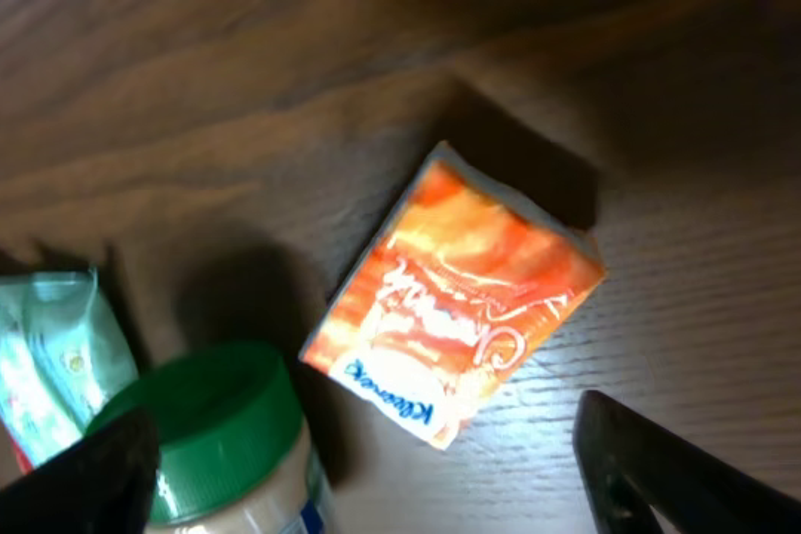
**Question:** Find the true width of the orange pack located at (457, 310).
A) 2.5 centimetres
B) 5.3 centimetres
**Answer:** B) 5.3 centimetres

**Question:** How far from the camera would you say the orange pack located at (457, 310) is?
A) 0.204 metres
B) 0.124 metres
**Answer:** B) 0.124 metres

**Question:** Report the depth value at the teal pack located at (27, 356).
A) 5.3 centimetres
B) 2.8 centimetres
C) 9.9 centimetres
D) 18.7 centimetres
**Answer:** D) 18.7 centimetres

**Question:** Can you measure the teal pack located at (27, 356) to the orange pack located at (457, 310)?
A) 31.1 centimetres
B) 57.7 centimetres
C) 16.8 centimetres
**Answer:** C) 16.8 centimetres

